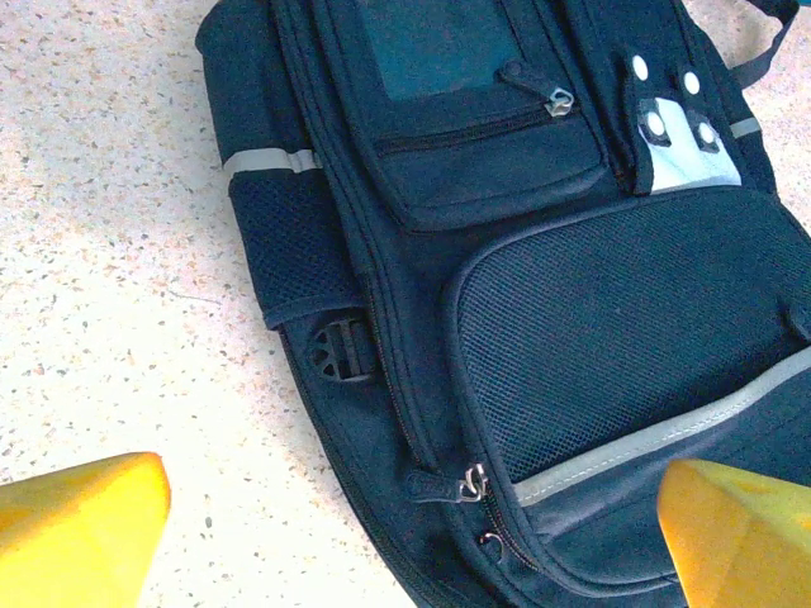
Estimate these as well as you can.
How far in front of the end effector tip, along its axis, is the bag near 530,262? Approx. 5.4 inches.
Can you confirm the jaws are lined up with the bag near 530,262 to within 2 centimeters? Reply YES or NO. NO.
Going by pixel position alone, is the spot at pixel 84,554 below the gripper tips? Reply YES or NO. YES.
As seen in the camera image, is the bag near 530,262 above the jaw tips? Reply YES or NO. YES.
